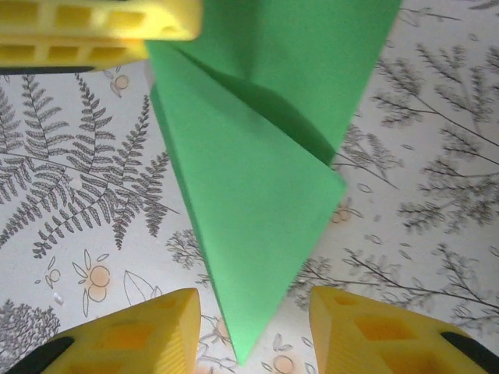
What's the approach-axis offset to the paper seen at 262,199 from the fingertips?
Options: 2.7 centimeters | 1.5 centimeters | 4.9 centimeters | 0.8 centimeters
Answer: 4.9 centimeters
